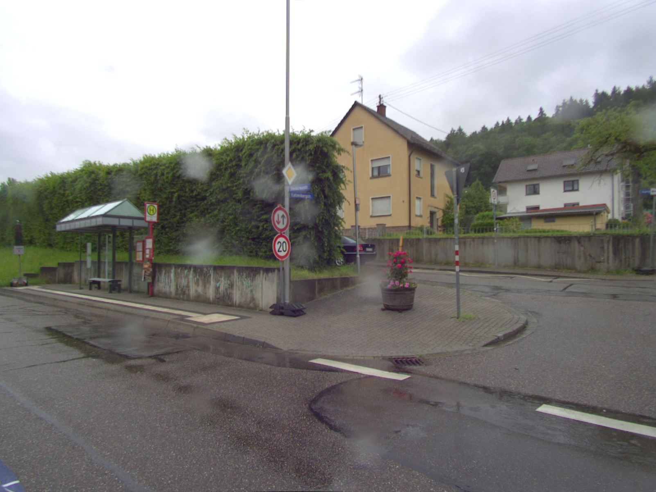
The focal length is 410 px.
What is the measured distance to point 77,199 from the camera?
66.9 feet

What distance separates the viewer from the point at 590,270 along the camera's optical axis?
15323mm

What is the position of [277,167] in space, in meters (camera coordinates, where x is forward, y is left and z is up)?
(11.96, 1.50, 2.24)

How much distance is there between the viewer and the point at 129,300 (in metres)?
12.4

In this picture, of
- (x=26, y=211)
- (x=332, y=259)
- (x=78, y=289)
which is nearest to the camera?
(x=332, y=259)

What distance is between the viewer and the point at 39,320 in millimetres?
9184

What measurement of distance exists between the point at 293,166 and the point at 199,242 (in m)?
7.00

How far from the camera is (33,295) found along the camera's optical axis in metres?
14.3

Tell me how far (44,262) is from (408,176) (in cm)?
2238

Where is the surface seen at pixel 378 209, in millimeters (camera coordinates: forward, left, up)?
(29616, -3543, 2568)

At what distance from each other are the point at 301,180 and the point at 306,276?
107 inches

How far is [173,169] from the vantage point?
15419 mm

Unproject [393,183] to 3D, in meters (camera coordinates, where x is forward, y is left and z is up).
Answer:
(28.83, -4.51, 4.19)

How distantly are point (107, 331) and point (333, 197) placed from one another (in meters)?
13.5

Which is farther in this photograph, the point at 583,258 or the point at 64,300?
the point at 583,258

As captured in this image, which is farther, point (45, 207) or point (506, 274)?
point (45, 207)

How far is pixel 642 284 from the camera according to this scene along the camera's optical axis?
12.7 m

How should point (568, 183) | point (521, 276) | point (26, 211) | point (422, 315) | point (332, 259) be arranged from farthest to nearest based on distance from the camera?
point (568, 183) > point (26, 211) > point (521, 276) > point (332, 259) > point (422, 315)

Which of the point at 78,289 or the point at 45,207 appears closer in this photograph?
the point at 78,289

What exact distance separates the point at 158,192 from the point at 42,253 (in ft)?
37.4

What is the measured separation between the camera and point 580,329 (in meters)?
7.32

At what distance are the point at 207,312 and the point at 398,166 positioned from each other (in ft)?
70.2

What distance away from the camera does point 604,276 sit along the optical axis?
566 inches
